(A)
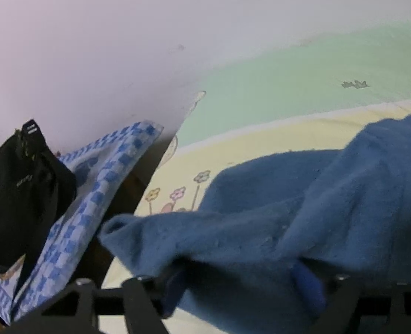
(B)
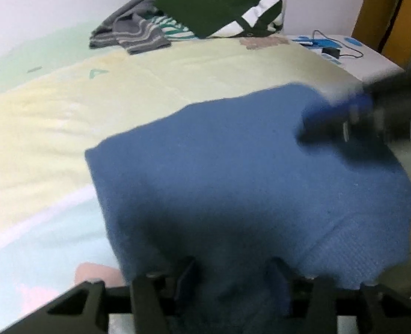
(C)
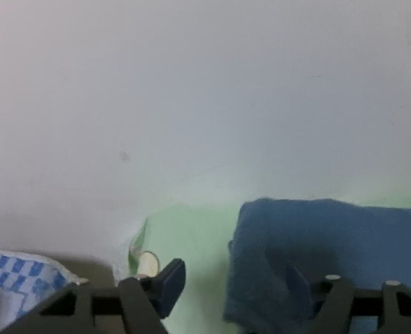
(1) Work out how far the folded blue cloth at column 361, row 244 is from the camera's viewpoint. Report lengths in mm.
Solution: About 195 mm
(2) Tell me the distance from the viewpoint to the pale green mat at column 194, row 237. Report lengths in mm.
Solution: About 295 mm
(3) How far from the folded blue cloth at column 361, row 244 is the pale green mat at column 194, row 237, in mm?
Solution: About 173 mm
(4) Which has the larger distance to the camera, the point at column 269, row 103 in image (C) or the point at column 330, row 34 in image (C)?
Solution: The point at column 269, row 103 in image (C)
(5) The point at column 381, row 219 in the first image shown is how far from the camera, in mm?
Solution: About 109 mm
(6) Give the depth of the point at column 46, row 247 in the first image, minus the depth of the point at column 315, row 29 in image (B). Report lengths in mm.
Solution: -694 mm
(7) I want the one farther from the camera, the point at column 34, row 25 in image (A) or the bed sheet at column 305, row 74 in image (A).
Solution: The point at column 34, row 25 in image (A)
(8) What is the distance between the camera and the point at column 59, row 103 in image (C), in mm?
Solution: About 260 mm
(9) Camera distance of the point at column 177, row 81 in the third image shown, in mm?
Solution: About 252 mm
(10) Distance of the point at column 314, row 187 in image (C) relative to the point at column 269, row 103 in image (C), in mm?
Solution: About 126 mm
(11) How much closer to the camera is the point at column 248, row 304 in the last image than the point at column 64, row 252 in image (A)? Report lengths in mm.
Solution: 182 mm
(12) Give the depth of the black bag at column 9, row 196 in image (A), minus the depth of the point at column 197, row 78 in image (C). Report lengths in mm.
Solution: 114 mm
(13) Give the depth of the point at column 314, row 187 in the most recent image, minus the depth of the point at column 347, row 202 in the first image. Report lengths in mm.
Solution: 200 mm
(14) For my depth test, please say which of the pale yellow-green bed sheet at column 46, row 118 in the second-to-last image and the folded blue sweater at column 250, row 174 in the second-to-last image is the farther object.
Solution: The pale yellow-green bed sheet
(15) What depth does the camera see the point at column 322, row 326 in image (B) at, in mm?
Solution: About 61 mm
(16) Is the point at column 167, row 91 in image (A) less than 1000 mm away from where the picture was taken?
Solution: Yes
